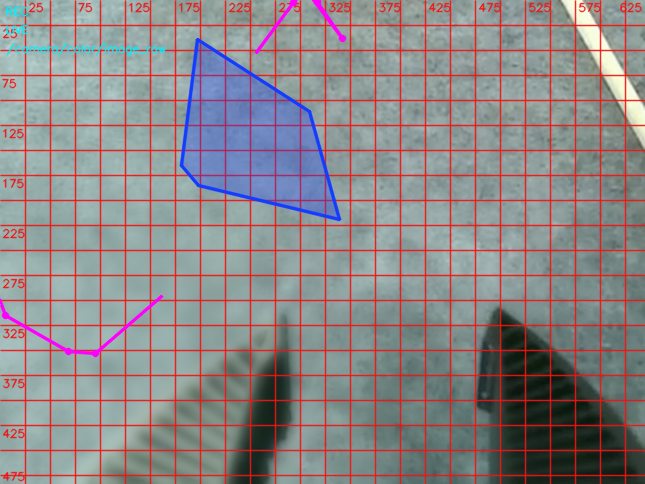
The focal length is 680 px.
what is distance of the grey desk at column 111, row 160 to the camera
0.213 meters

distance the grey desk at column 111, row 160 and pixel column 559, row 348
0.142 meters

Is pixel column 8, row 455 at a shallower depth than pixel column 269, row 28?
yes

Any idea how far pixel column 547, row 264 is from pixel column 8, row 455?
0.152 meters

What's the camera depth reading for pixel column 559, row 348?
0.181 meters

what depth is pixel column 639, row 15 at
0.216 meters

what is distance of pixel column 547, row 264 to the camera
0.189 meters

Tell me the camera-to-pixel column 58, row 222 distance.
0.207 meters

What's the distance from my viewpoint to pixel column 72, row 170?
0.213 meters

